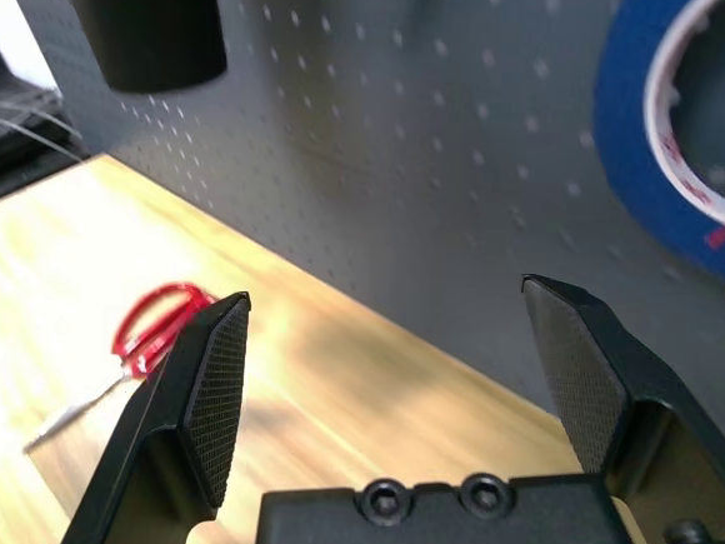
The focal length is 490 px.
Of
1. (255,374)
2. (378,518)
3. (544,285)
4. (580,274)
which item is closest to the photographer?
(378,518)

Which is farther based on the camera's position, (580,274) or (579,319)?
(580,274)

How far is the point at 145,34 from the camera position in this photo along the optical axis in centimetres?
20.2

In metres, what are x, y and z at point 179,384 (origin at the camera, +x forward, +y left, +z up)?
(0.089, 0.033, -0.021)

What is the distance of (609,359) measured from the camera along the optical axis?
0.289 feet

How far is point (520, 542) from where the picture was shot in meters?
0.06

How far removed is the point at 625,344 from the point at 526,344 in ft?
0.65

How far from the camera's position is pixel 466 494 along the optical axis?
63 millimetres

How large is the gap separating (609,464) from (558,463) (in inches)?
8.88

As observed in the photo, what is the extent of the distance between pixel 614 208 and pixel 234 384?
0.17 meters

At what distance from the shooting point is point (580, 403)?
98mm

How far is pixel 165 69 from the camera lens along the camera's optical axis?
0.21 meters

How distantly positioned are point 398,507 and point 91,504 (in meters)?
0.04

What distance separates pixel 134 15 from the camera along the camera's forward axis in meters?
0.20

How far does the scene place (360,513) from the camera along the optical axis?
61mm

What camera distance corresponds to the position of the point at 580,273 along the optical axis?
23.2 cm

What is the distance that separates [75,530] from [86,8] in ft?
0.69

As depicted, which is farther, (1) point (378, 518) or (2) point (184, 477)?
(2) point (184, 477)

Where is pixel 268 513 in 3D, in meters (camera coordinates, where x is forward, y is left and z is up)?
(0.062, 0.012, -0.031)

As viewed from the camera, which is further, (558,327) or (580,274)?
(580,274)

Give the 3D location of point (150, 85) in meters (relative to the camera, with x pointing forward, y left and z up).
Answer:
(0.216, 0.094, 0.083)

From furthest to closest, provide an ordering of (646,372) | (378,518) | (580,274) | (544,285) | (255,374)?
(255,374)
(580,274)
(544,285)
(646,372)
(378,518)
